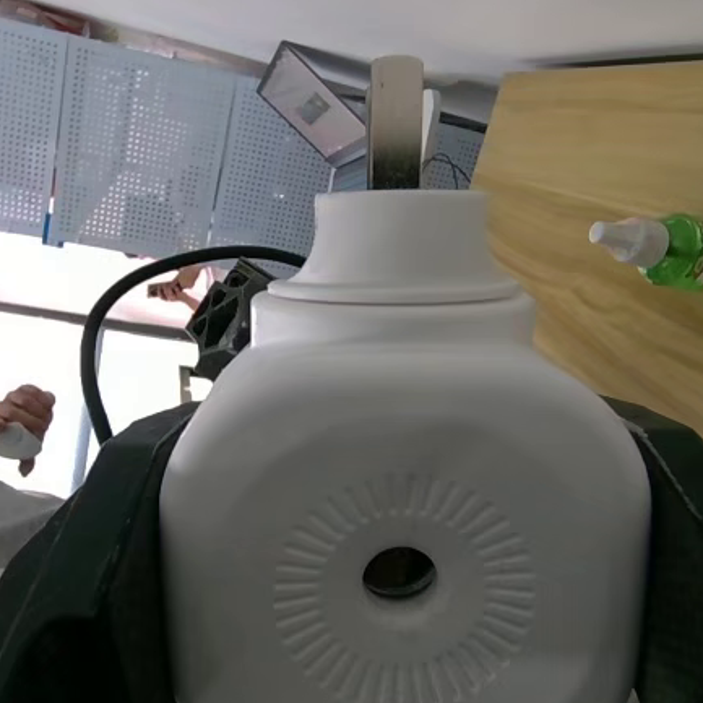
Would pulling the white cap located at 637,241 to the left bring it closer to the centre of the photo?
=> yes
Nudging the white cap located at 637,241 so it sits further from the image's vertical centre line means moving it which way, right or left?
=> right
